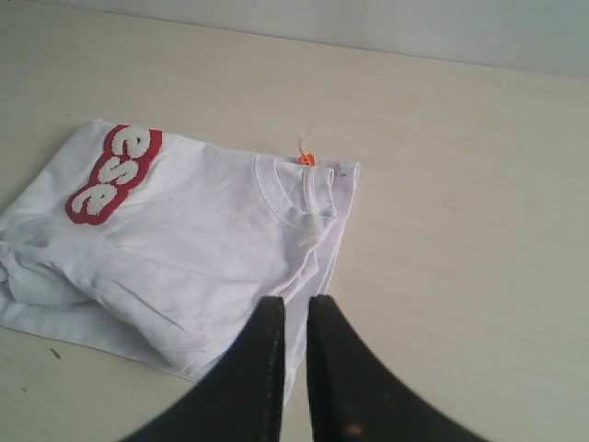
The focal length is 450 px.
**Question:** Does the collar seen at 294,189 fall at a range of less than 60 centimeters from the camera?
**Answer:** yes

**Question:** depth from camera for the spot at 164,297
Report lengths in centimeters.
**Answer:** about 35.5 centimeters

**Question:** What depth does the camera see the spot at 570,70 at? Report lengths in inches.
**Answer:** about 20.6 inches

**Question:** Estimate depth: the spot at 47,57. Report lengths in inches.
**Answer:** about 25.8 inches

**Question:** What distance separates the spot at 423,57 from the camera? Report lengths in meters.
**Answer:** about 0.581 meters

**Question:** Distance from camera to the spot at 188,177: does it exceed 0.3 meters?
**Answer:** yes

